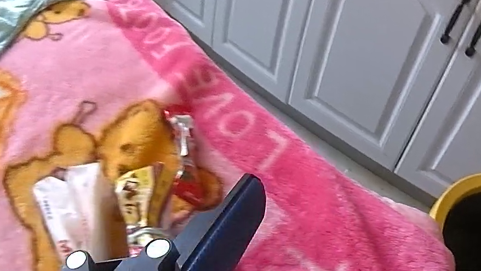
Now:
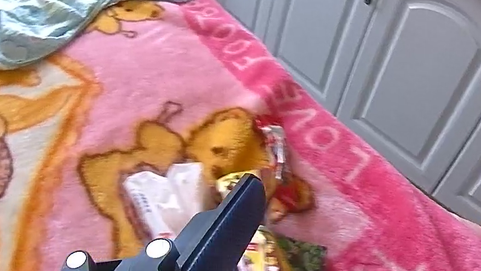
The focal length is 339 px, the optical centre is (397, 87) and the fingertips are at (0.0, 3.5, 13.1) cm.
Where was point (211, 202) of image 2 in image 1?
[111, 204]
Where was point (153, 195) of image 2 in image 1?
[55, 201]
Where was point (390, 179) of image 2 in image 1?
[308, 164]
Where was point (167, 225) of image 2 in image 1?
[66, 232]
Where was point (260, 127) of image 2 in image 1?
[168, 118]
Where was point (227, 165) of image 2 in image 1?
[132, 162]
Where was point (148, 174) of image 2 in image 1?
[51, 179]
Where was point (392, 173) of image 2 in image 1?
[311, 158]
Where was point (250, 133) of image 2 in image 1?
[158, 126]
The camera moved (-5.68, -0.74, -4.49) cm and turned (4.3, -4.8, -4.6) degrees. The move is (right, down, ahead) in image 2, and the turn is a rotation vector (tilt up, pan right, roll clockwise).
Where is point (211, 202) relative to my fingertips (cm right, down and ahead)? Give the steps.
Same point in image 1: (111, 204)
Lens distortion: too large to triangulate
Depth: about 21.9 cm
Right of the camera: about -14.3 cm
Down from the camera: about 8.8 cm
Offset = (right, down, depth) - fingertips = (-14.3, 8.8, 21.9) - (0.0, 3.5, 13.1) = (-14.3, 5.3, 8.8) cm
Between the fingers? no
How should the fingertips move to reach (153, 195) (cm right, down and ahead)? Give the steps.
Same point in image 1: (55, 201)
Lens distortion: too large to triangulate
Depth: about 18.9 cm
Right of the camera: about -17.8 cm
Down from the camera: about 7.9 cm
Offset = (right, down, depth) - fingertips = (-17.8, 7.9, 18.9) - (0.0, 3.5, 13.1) = (-17.8, 4.4, 5.8) cm
Between the fingers? no
